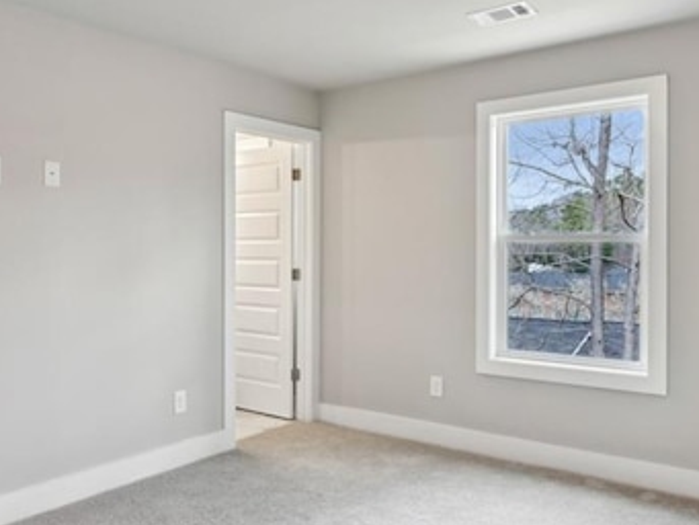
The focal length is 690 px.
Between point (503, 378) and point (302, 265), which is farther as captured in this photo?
point (302, 265)

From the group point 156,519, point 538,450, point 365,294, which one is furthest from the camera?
point 365,294

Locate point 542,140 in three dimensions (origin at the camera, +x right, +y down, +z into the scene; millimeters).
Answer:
(1131, -716, 4021)

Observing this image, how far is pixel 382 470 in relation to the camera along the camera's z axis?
12.6 ft

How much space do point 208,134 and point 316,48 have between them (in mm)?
814

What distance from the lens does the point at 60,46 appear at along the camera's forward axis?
3.31 metres

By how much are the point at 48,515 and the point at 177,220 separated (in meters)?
1.63

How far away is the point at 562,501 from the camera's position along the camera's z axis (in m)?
3.38

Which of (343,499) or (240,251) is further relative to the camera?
(240,251)

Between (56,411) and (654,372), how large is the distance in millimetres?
3006

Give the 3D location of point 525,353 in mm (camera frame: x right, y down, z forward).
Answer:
(1049, 541, 4094)

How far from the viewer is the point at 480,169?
4.14 metres

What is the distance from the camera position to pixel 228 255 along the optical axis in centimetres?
418

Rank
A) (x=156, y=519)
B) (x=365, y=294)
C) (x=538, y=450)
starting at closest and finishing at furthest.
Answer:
(x=156, y=519) < (x=538, y=450) < (x=365, y=294)

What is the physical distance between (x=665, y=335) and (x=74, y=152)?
122 inches

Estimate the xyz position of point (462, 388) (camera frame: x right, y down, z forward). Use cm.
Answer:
(70, 78, 425)

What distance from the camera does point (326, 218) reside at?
4.87 metres

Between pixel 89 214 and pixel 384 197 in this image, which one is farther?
pixel 384 197

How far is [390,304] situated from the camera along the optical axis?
4570 mm

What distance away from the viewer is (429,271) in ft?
14.4

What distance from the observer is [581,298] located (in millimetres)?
3906

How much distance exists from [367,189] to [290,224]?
2.11 ft

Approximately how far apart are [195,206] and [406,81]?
1.60 meters
